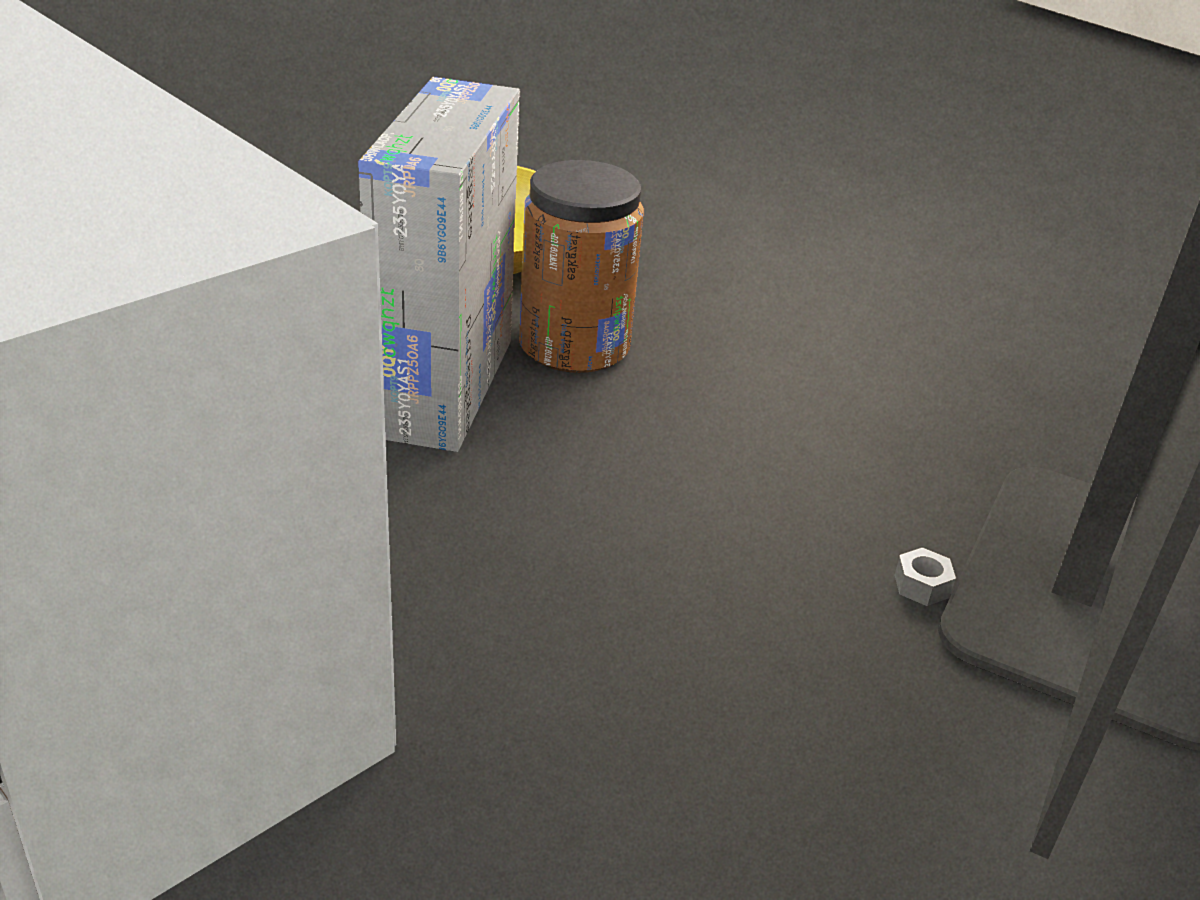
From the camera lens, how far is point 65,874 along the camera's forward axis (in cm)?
53.4

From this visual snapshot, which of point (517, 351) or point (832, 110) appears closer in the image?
point (517, 351)

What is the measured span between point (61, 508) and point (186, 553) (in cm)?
6.1

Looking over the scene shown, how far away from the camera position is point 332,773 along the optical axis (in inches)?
24.91

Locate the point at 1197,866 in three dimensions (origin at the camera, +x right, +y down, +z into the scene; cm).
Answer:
(30.5, 21.3, 63.9)

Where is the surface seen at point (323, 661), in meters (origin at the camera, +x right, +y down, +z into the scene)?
(-0.130, 0.099, 0.586)

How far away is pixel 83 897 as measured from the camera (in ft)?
1.80

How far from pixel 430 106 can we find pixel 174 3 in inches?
38.53

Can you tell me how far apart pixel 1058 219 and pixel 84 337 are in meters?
1.09

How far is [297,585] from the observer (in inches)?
21.63

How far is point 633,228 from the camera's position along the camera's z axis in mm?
921

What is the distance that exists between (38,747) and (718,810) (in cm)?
32.9

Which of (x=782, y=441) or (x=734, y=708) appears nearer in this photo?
(x=734, y=708)

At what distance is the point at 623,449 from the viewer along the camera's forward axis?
89.9 centimetres

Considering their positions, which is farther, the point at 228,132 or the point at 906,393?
the point at 906,393

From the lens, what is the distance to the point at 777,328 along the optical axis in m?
1.06

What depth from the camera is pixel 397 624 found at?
2.424 ft
